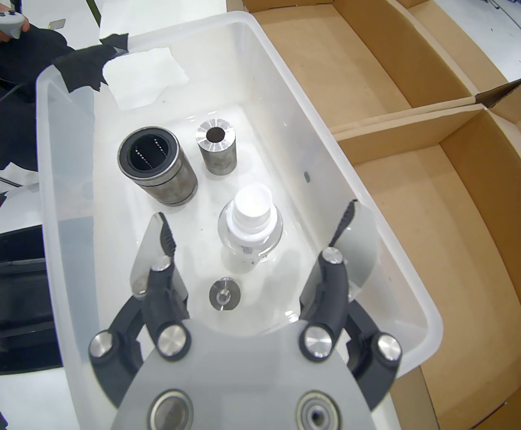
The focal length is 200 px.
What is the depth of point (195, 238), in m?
0.206
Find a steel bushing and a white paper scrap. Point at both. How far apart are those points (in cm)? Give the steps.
Steel bushing: at (216, 149), depth ≈ 18.2 cm
White paper scrap: at (143, 78), depth ≈ 18.6 cm
Difference across the image ≈ 10.5 cm
Depth difference = 18.6 − 18.2 = 0.4 cm
Total distance = √(difference across the image² + depth difference²) = √(10.5² + 0.4²) = 10.5 cm
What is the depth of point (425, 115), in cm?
17.9
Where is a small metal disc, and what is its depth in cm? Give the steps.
Position in the image: (224, 293)
Edge pixels: (209, 294), (240, 294)
Size in the image = 240 − 209 = 31 px
Physical size ≈ 2.4 cm
Depth = focal length × physical size / size in the image = 200 × 2.4 / 31 = 15.5 cm
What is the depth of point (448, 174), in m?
0.233
